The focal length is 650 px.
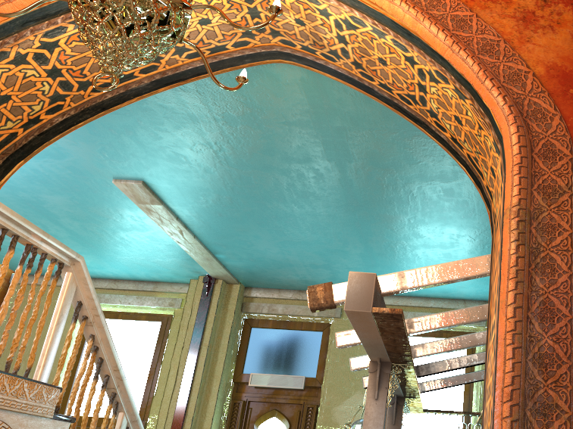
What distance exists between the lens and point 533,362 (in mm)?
2845

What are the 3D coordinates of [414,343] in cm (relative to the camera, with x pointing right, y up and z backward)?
(217, -220, -1082)

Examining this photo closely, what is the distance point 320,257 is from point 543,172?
6616mm

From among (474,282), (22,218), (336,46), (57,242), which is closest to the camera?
(336,46)

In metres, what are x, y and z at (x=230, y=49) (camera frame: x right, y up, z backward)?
(-0.41, 1.23, -5.14)

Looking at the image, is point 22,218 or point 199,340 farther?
point 199,340

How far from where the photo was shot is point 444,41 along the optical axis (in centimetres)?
362

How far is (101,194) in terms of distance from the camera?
28.4ft

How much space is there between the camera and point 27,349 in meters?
12.2

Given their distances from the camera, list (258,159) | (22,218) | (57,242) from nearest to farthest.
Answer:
(22,218)
(57,242)
(258,159)

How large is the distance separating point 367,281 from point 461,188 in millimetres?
3164

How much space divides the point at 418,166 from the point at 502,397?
407 centimetres

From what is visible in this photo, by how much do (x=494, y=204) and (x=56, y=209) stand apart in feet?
22.3

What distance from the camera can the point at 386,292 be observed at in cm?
444

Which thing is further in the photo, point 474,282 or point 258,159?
point 474,282

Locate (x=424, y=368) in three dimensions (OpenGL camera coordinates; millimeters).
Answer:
(1644, -1846, -7551)

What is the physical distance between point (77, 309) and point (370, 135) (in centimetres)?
311

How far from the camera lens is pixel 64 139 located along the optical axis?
742cm

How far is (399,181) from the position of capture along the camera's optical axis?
6.98 m

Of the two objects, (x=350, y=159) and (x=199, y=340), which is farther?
(x=199, y=340)

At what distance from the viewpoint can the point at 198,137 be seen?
6.86m

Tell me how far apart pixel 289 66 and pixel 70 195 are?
4394 mm

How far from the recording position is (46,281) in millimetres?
6141
